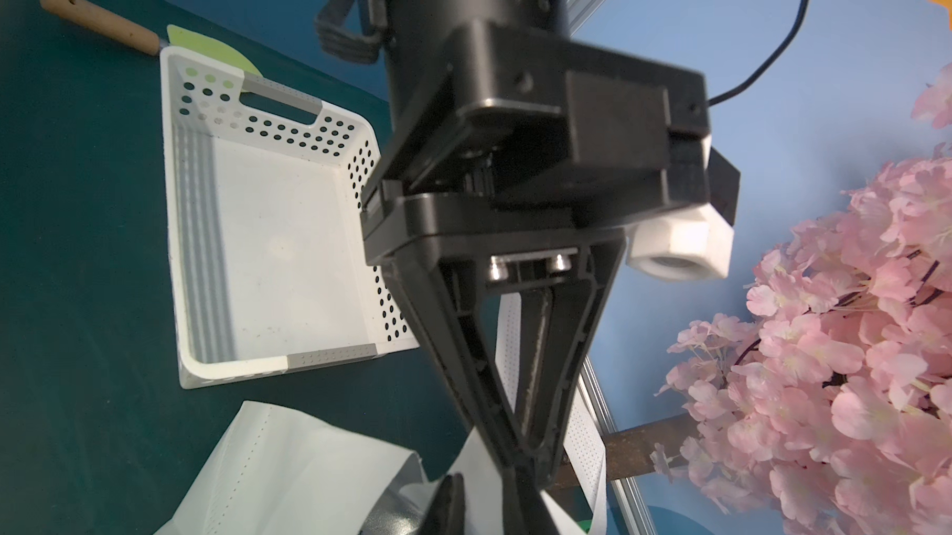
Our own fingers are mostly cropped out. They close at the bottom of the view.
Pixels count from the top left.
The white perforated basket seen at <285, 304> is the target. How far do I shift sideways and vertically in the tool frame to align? 0.219 m left; 0.091 m down.
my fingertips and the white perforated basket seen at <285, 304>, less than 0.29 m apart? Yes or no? No.
